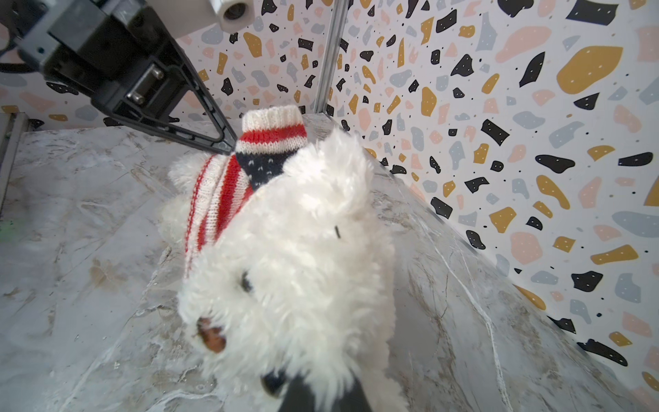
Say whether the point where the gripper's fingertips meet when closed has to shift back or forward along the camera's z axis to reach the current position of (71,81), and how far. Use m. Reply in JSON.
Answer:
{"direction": "forward", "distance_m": 0.044}

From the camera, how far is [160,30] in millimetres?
151

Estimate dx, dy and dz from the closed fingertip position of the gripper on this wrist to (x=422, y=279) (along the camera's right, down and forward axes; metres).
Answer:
(0.178, 0.079, 0.324)

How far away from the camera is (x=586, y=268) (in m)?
0.40

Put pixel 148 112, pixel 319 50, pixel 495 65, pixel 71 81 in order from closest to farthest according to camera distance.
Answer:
1. pixel 71 81
2. pixel 148 112
3. pixel 495 65
4. pixel 319 50

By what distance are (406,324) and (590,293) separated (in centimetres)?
34.0

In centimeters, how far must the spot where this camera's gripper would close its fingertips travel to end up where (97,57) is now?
19.4

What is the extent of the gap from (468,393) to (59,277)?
0.54 meters

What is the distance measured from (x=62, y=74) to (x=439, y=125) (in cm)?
59.8

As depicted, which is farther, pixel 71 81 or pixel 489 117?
pixel 489 117

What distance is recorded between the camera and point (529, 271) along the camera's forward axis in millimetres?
464

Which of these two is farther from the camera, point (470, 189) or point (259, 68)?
point (259, 68)

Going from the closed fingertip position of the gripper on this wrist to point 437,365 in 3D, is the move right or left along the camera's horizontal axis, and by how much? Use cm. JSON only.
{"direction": "right", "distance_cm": 15.9}

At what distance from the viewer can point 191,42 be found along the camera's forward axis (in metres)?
0.55

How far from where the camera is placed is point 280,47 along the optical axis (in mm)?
664

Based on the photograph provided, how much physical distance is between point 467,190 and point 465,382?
35.7 centimetres

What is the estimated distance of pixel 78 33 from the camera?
12.8 centimetres

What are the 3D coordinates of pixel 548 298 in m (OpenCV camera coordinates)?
(0.434, 0.172, 0.448)

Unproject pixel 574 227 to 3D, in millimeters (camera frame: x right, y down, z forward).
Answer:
(432, 39, 401)

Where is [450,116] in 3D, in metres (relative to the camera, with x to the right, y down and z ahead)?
(0.284, -0.183, 0.522)

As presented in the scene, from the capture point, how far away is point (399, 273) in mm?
416

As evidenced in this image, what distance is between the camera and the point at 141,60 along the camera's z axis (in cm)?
15.4

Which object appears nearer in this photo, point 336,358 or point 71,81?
point 336,358

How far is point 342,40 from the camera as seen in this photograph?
714 millimetres

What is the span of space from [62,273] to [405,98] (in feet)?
2.31

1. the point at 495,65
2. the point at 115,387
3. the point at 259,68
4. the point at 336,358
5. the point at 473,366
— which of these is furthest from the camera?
the point at 259,68

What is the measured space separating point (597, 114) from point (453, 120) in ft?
0.70
